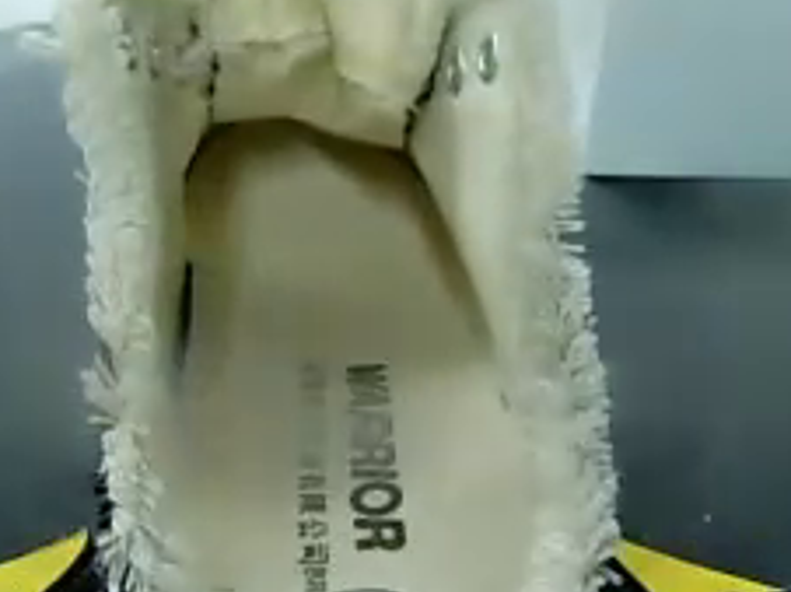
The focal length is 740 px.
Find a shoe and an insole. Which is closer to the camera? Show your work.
Shoe: pixel (351, 373), depth ≈ 14.7 cm
Insole: pixel (351, 485), depth ≈ 12.6 cm
Depths: 12.6 < 14.7
Closer: insole
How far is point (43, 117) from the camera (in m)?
0.37
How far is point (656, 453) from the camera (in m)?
0.17
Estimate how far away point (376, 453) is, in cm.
13.2
